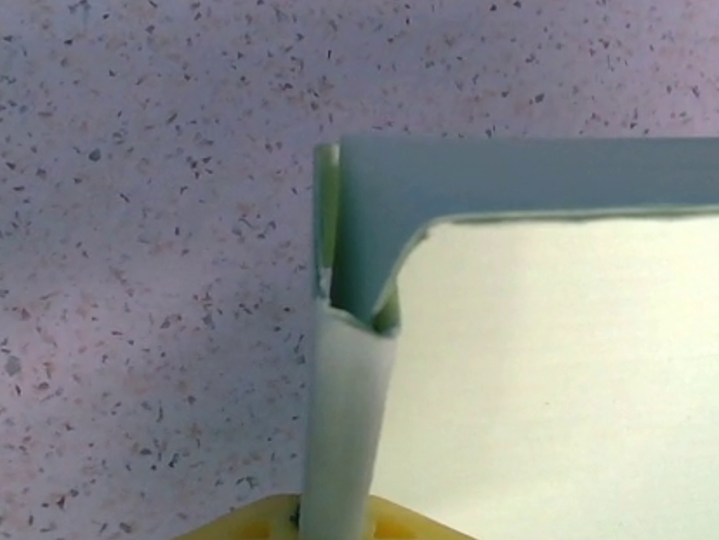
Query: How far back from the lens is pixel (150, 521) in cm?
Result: about 18.2 cm
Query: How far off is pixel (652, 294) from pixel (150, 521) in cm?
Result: about 14.7 cm
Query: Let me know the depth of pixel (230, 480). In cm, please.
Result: about 18.8 cm
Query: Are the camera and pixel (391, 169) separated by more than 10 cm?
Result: nope
